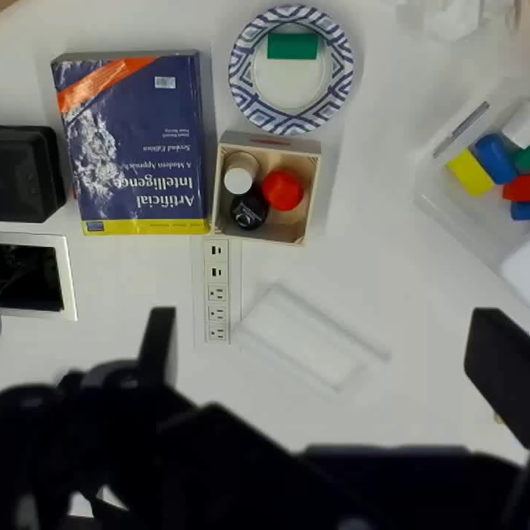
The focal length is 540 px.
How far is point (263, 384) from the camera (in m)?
0.931
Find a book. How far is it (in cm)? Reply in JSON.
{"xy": [134, 146], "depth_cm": 70.7}
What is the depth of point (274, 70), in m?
0.680
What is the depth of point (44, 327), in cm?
93.3
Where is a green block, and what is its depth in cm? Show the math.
Position in the image: (293, 46)
Opposite edges: (267, 46), (321, 46)
Apparent size = 321 − 267 = 54 px
Real size ≈ 6.3 cm
Depth = focal length × real size ÷ apparent size = 540 × 6.3 ÷ 54 = 63.0 cm
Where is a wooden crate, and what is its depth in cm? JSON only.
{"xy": [305, 200], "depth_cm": 74.5}
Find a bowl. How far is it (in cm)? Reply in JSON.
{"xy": [245, 69], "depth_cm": 67.1}
